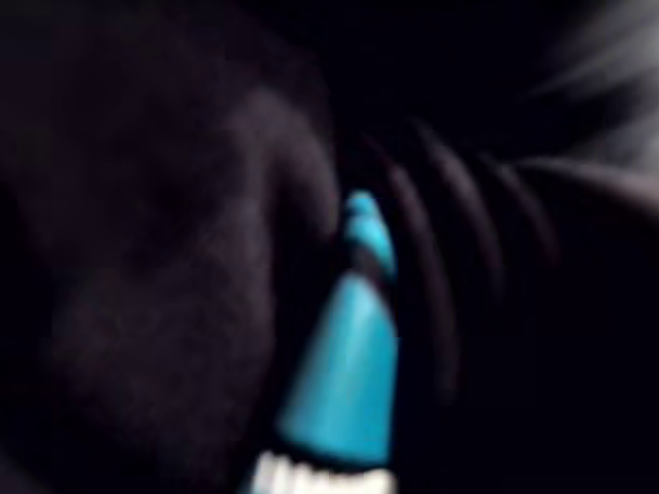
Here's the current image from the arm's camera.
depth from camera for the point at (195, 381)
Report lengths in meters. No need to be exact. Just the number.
0.04
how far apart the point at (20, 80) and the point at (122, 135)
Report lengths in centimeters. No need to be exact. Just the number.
2
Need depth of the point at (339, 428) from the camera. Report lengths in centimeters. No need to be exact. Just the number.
4
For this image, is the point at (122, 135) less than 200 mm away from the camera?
Yes.
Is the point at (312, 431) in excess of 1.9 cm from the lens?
Yes.
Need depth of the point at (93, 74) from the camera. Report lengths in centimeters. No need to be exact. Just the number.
7
